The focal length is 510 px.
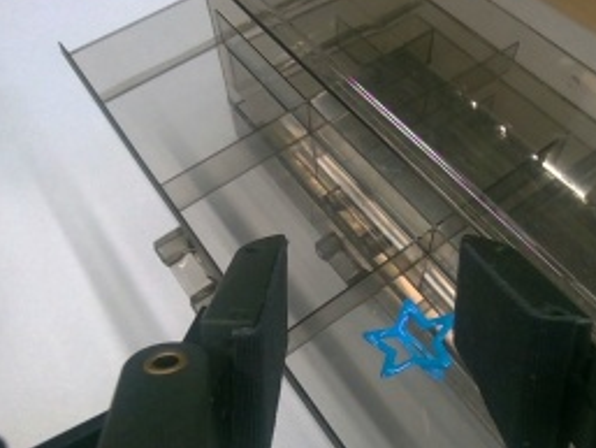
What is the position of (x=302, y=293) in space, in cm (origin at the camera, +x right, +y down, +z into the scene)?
(0.2, 3.4, 24.8)

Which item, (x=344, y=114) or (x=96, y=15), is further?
(x=96, y=15)

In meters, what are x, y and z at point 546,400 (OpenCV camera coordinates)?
(0.034, 0.024, 0.067)

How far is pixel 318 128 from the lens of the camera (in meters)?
0.204

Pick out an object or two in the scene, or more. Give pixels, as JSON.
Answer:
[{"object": "blue star", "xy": [406, 342]}]

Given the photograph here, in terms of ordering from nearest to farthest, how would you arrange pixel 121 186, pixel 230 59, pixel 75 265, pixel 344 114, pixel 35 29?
pixel 344 114 < pixel 230 59 < pixel 75 265 < pixel 121 186 < pixel 35 29

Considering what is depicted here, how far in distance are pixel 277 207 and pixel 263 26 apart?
10.4 cm

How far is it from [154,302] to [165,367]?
189mm

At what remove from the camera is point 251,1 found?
0.206m

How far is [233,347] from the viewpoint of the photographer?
71 millimetres

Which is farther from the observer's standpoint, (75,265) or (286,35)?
(75,265)

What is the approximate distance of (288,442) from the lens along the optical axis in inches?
8.30

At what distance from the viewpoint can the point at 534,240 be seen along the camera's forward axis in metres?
0.137

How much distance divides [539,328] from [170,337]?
0.661 ft

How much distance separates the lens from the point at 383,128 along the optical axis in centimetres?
16.5

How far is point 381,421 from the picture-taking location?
0.213 metres

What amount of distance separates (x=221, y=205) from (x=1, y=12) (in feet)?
0.837

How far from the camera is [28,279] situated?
0.860 feet
